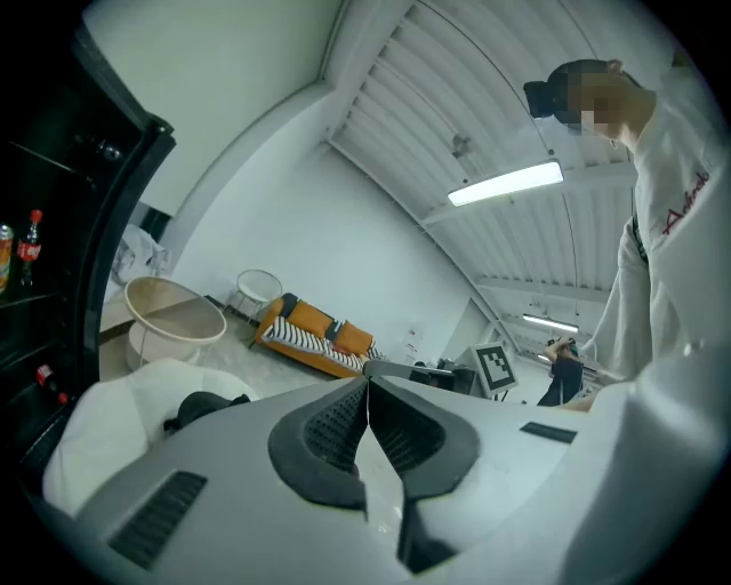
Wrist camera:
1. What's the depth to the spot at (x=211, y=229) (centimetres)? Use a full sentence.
From the viewpoint of this photo, the spot at (x=211, y=229) is 111.1 centimetres away.
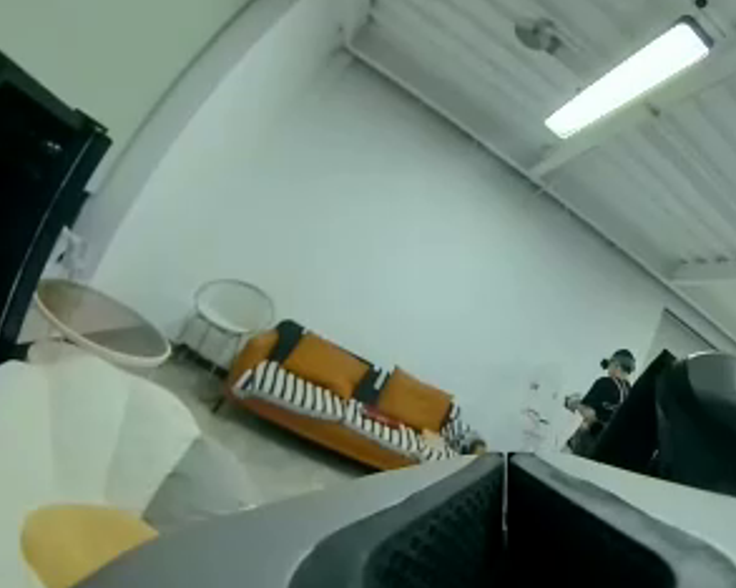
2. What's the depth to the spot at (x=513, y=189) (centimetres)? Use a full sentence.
From the viewpoint of this photo, the spot at (x=513, y=189) is 313.0 centimetres away.
